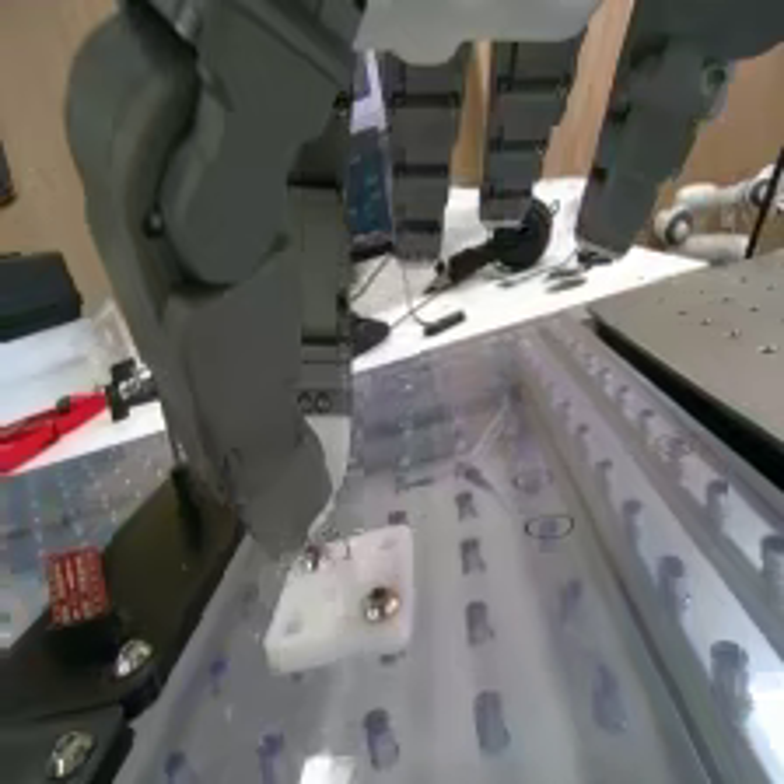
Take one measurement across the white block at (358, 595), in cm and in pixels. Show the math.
Physical span ≈ 4.1 cm
Edges: (274, 614), (414, 583)
Apparent span = sqrt((414 - 274)^2 + (614 - 583)^2) = 143 px
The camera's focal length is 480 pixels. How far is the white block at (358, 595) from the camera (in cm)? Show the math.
Distance = focal length * physical span / apparent span = 480 * 4.1 / 143 = 13.8 cm
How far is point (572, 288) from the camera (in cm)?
67.9
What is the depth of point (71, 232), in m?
2.74
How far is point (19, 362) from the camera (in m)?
1.11
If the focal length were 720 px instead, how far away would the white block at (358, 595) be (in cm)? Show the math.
Distance = focal length * physical span / apparent span = 720 * 4.1 / 143 = 20.6 cm
